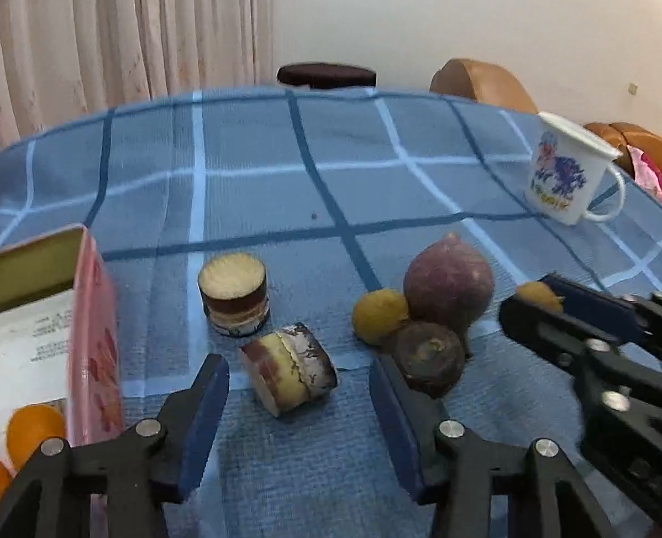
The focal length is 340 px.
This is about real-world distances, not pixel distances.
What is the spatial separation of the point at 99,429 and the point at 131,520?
68 millimetres

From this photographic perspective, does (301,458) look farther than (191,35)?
No

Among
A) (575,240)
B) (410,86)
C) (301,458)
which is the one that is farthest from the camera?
(410,86)

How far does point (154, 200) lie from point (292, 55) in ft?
7.92

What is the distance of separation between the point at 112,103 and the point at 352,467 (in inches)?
56.18

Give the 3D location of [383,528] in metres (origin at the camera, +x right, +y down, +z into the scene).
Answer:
(0.023, 0.099, 0.101)

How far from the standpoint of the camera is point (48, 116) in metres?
0.74

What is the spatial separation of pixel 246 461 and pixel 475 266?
0.13 m

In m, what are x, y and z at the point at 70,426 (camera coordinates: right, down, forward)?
(-0.080, 0.049, 0.074)

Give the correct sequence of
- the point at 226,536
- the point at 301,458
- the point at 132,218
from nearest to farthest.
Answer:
the point at 226,536 < the point at 301,458 < the point at 132,218

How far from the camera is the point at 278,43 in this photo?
207.4 cm

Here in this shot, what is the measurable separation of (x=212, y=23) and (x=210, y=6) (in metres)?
0.11

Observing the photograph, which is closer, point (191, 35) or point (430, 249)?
point (430, 249)

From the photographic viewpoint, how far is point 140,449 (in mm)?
62

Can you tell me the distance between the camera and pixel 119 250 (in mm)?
208

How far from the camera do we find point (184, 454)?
66mm

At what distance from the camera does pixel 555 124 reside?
254 millimetres

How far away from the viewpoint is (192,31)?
1.26 m

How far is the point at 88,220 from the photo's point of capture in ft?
0.77

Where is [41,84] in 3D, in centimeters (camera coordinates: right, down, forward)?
(-90.1, -60.8, 66.1)

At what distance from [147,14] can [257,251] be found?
4.630 feet

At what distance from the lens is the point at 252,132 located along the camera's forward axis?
31.9 cm

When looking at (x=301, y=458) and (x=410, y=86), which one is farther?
(x=410, y=86)
